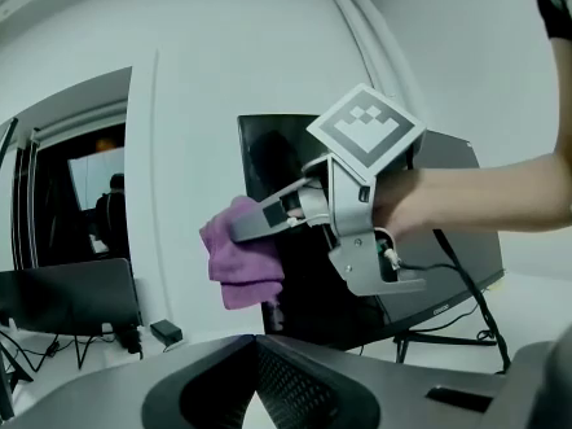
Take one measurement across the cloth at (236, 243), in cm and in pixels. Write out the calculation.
Physical span ≈ 11.1 cm
Edges: (225, 209), (256, 304)
Span in the image = √((256 - 225)² + (304 - 209)²) = 100 px
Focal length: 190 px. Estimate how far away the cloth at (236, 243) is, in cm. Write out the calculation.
Distance from the camera = focal length × physical span / span in the image = 190 × 11.1 / 100 = 21.1 cm
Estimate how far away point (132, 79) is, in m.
0.573
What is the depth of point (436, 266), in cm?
27.7
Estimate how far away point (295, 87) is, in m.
0.693
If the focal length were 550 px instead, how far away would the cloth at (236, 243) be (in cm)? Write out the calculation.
Distance from the camera = focal length × physical span / span in the image = 550 × 11.1 / 100 = 61.0 cm
